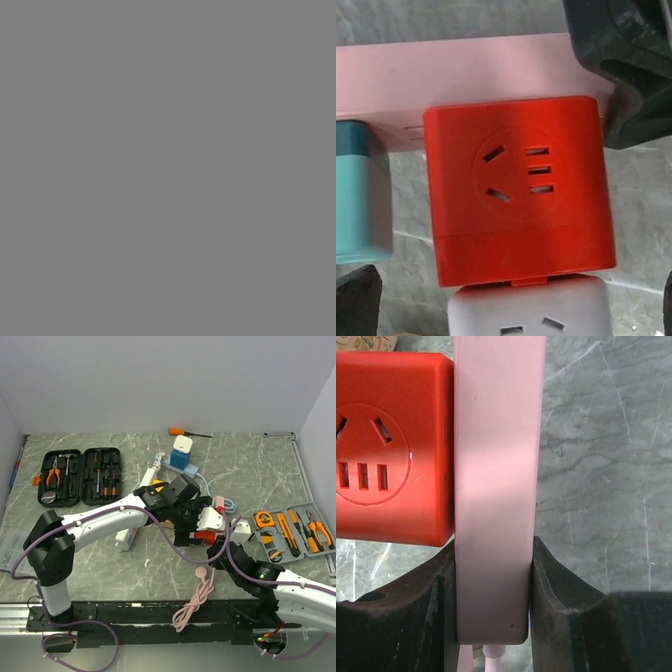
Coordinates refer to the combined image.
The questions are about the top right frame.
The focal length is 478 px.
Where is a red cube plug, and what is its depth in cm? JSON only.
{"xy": [521, 192], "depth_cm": 15.4}
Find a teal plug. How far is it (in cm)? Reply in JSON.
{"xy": [337, 192], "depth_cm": 15.4}
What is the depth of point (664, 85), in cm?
12.4
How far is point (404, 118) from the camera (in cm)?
16.5
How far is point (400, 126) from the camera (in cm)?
17.0
